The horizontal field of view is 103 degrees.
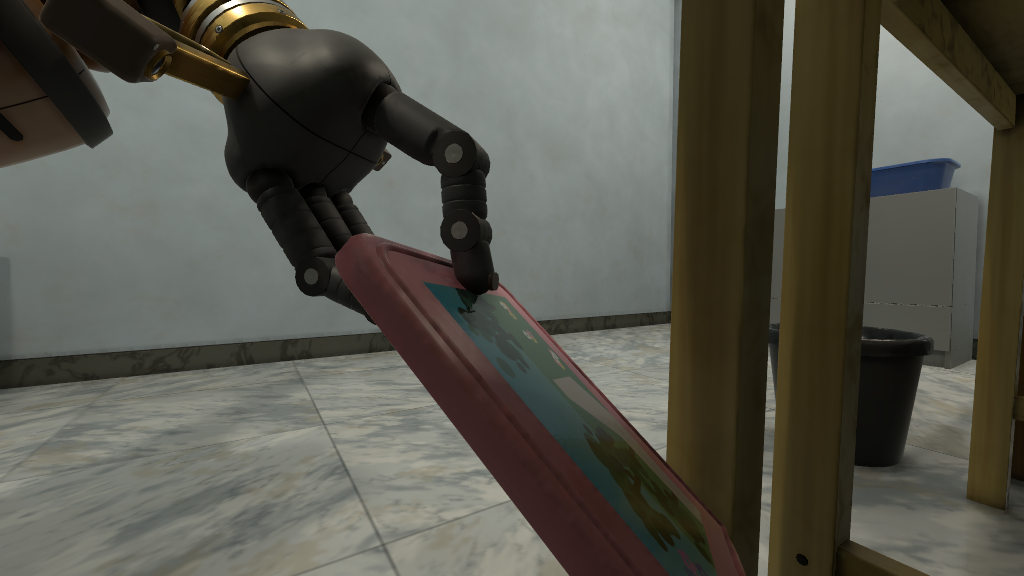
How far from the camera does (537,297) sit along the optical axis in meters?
2.759

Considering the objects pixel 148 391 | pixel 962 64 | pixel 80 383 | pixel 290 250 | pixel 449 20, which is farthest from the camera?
pixel 449 20

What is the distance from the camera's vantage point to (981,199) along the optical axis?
200.7 cm

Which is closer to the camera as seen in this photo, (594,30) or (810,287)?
(810,287)

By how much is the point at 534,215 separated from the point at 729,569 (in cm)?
263.0

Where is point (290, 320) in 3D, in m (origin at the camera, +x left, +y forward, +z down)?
(1.064, 1.976, 0.156)

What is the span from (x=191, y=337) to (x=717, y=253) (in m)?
2.159

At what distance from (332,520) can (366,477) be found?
14.8 centimetres

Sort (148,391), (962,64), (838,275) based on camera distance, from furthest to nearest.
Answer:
1. (148,391)
2. (962,64)
3. (838,275)

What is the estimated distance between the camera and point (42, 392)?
1.442 meters

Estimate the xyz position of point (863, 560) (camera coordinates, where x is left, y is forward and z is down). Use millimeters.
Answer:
(-265, 309, 205)

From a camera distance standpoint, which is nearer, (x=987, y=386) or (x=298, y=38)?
(x=298, y=38)

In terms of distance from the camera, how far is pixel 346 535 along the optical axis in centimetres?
65.9

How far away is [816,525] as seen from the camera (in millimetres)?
329

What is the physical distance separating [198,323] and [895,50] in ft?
12.462

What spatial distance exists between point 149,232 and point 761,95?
2.191 meters

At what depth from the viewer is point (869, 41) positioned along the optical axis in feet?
1.004

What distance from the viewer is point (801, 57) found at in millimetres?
333

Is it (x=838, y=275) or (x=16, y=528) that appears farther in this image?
(x=16, y=528)

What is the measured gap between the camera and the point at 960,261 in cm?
185.9

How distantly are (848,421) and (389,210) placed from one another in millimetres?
2167

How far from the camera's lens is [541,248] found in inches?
108.84

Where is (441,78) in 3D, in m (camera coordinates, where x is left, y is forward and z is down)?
(0.403, 2.348, -1.197)
